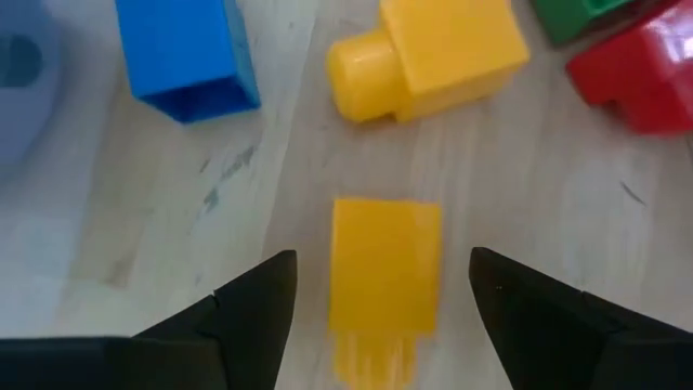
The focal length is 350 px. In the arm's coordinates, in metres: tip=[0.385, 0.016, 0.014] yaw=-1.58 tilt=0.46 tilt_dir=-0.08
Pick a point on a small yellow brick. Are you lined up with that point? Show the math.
Small yellow brick: pixel (384, 274)
Where the gripper would land: (381, 259)
Error right in the picture ≈ -0.001 m
Error up in the picture ≈ -0.003 m
Picture right, in the arm's axes = (cos(yaw), sin(yaw)) = (cos(-1.58), sin(-1.58)) = (-0.009, -1.000)
Picture up, in the arm's axes = (-sin(yaw), cos(yaw)) = (1.000, -0.009)
Move = error right × picture right + error up × picture up = -0.001 × (-0.009, -1.000) + (-0.003) × (1.000, -0.009) = (-0.003, 0.001) m
Goal = tip + move = (0.385, 0.016) + (-0.003, 0.001) = (0.382, 0.017) m
Distance to move = √((-0.003)² + 0.001²) = 0.003 m
Lined up (within 0.02 m)? 0.003 < 0.02, so yes
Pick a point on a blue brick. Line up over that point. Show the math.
Blue brick: pixel (186, 54)
Where the gripper would land: (381, 259)
Error right in the picture ≈ -0.057 m
Error up in the picture ≈ 0.057 m
Picture right, in the arm's axes = (cos(yaw), sin(yaw)) = (cos(-1.58), sin(-1.58)) = (-0.009, -1.000)
Picture up, in the arm's axes = (-sin(yaw), cos(yaw)) = (1.000, -0.009)
Move = error right × picture right + error up × picture up = -0.057 × (-0.009, -1.000) + 0.057 × (1.000, -0.009) = (0.058, 0.056) m
Goal = tip + move = (0.385, 0.016) + (0.058, 0.056) = (0.443, 0.072) m
Distance to move = √(0.058² + 0.056²) = 0.081 m
Lined up before moving (within 0.02 m)? 0.081 ≥ 0.02, so no
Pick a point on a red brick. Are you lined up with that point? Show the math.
Red brick: pixel (639, 76)
Where the gripper would land: (381, 259)
Error right in the picture ≈ 0.080 m
Error up in the picture ≈ 0.057 m
Picture right, in the arm's axes = (cos(yaw), sin(yaw)) = (cos(-1.58), sin(-1.58)) = (-0.009, -1.000)
Picture up, in the arm's axes = (-sin(yaw), cos(yaw)) = (1.000, -0.009)
Move = error right × picture right + error up × picture up = 0.080 × (-0.009, -1.000) + 0.057 × (1.000, -0.009) = (0.056, -0.081) m
Goal = tip + move = (0.385, 0.016) + (0.056, -0.081) = (0.441, -0.065) m
Distance to move = √(0.056² + (-0.081)²) = 0.098 m
Lined up (within 0.02 m)? 0.098 ≥ 0.02, so no
